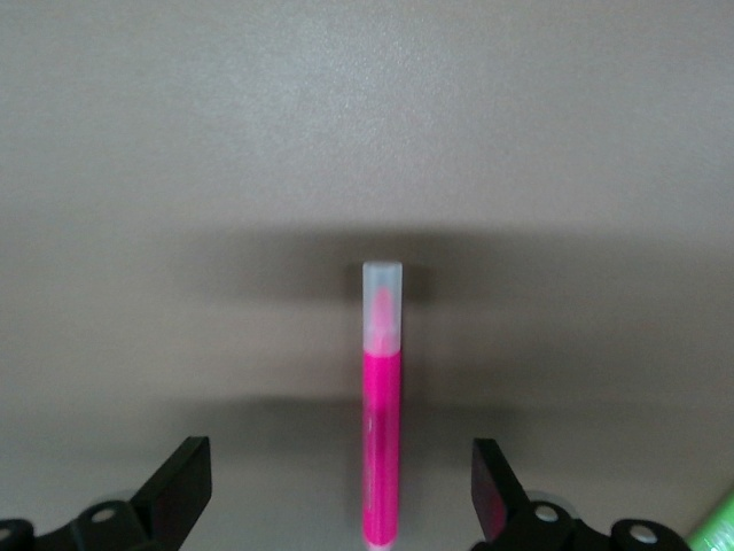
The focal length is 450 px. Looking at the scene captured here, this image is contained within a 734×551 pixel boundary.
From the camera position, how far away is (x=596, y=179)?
0.168 metres

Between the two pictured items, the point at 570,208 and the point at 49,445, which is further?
the point at 49,445

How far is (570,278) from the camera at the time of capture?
0.579 feet

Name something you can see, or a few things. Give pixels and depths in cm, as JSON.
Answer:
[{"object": "pink marker", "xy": [382, 442], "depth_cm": 18.6}]

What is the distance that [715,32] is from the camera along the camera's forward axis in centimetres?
15.6

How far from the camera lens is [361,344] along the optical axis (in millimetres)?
185

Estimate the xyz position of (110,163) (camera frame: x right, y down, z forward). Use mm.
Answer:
(-100, -45, 169)

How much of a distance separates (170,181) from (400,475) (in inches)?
6.18

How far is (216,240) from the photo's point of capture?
17.5 centimetres

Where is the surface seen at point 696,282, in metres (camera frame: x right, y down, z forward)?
(0.130, 0.001, 0.176)

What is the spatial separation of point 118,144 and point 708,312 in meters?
0.242

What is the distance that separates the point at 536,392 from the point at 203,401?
5.61 inches

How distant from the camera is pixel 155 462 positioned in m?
0.198

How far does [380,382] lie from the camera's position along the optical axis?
180mm

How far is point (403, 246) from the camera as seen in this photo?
175 mm

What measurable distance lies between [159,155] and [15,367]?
0.114 metres

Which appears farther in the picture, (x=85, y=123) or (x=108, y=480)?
(x=108, y=480)
